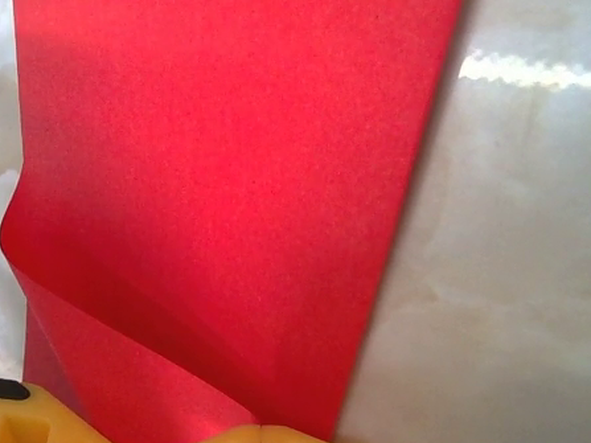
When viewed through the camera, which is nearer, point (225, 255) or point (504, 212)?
point (504, 212)

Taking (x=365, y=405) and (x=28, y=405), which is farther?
(x=28, y=405)

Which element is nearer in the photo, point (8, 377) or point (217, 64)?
point (217, 64)

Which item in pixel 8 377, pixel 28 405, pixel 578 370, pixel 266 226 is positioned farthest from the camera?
pixel 8 377

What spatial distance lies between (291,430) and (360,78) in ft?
0.18

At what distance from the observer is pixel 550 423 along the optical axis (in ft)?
0.21

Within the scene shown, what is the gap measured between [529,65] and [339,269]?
0.04 meters

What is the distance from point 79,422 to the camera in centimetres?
11.4

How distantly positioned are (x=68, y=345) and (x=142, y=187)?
54mm

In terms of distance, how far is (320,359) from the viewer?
0.273 ft

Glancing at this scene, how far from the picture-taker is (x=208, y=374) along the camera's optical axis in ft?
0.33

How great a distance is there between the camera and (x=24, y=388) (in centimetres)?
11.7

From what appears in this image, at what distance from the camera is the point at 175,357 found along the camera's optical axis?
105 millimetres

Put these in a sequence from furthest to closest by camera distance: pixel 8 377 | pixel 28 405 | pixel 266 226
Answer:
pixel 8 377
pixel 28 405
pixel 266 226

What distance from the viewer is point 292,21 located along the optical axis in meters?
0.07

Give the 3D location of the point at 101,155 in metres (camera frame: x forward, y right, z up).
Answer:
(0.103, -0.039, 0.013)

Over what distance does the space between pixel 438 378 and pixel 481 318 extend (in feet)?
0.04

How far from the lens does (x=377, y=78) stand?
0.220ft

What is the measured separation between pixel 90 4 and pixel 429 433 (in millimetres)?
93

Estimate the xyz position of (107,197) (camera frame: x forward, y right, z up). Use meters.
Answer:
(0.106, -0.039, 0.005)

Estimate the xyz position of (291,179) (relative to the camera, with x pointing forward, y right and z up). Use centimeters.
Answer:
(7.8, -0.1, 0.6)

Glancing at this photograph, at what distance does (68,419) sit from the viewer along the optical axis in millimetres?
112
